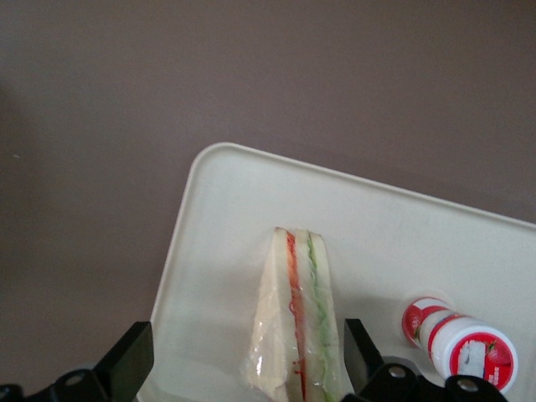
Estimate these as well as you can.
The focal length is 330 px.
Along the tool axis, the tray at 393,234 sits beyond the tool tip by 5.8 inches.
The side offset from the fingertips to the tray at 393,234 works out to 5.1 inches to the right.
